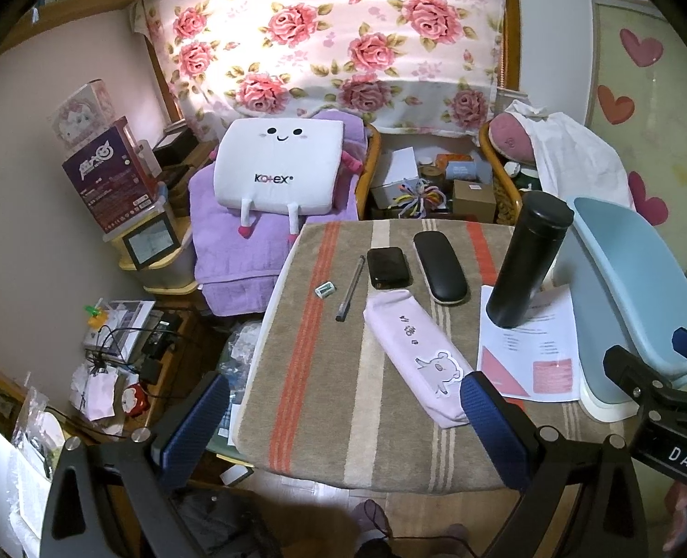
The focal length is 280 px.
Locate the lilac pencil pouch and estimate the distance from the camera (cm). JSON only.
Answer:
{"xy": [416, 356], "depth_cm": 33.5}

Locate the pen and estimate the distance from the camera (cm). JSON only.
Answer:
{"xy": [350, 289], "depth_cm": 45.7}

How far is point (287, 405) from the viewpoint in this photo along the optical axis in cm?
33.7

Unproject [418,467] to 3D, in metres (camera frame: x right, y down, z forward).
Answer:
(0.089, 0.220, 0.269)

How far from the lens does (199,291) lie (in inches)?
34.58

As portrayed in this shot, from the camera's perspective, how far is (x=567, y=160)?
59.6 centimetres

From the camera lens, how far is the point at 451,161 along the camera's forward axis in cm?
95.8

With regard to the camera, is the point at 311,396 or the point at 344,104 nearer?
the point at 311,396

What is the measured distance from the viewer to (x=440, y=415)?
28.4 cm

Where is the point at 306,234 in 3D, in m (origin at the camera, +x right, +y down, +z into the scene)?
(-0.075, -0.089, 0.566)

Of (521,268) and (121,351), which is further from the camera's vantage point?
(121,351)

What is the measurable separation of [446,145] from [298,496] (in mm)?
1459

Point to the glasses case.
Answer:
(440, 267)

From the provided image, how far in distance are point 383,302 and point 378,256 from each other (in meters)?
0.11

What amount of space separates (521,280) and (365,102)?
2.980 ft

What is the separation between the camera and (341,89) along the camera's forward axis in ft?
2.89

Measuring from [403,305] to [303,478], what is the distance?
272 millimetres

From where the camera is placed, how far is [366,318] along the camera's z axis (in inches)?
15.24

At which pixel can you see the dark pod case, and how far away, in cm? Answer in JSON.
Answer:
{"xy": [388, 268], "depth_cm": 45.7}

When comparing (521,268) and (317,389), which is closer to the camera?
(521,268)

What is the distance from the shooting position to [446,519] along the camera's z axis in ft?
2.12

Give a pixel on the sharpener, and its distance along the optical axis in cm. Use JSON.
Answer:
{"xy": [325, 289], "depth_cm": 45.8}
